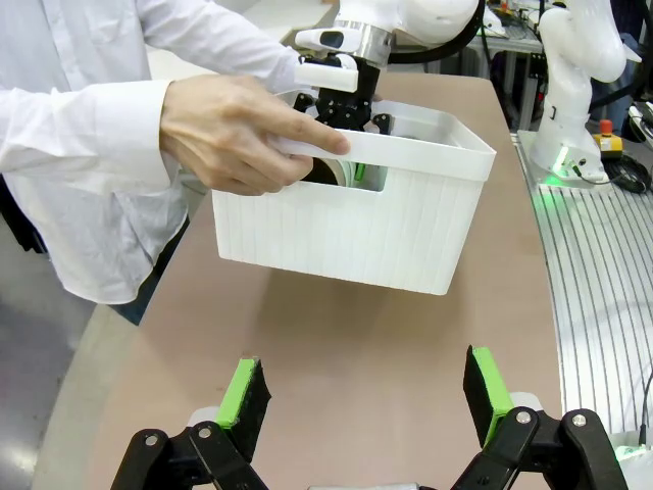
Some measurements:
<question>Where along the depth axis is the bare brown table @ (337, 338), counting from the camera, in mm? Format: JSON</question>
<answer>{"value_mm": 469}</answer>
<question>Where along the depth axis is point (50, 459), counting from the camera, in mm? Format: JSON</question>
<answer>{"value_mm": 1135}</answer>
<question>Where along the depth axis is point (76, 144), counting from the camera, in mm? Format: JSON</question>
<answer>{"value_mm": 261}</answer>
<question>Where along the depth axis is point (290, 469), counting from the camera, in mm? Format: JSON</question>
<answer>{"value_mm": 367}</answer>
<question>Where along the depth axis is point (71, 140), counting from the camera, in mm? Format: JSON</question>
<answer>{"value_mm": 260}</answer>
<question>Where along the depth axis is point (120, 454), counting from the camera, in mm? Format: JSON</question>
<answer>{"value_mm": 385}</answer>
